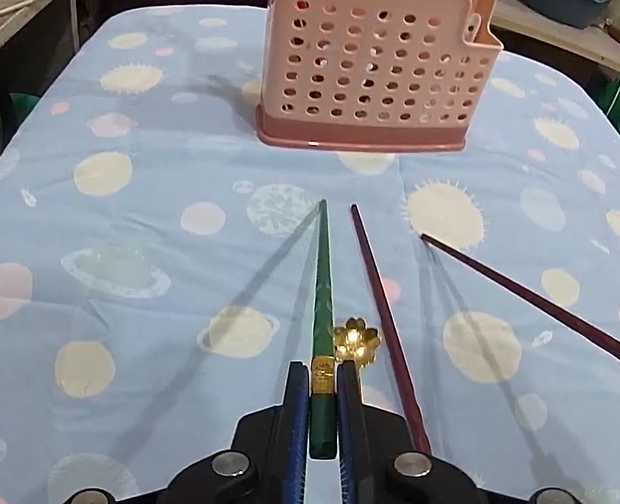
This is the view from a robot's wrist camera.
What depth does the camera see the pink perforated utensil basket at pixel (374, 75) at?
32.4 cm
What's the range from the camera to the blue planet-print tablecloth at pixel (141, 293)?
25.9 cm
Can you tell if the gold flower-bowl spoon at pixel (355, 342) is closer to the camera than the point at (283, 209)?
Yes
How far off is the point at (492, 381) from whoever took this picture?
25.4 cm
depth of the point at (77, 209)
29.1 cm
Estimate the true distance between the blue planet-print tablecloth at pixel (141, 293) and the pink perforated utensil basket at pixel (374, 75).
22.3 cm
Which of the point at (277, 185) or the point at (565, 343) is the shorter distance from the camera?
The point at (565, 343)
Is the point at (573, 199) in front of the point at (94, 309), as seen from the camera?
No
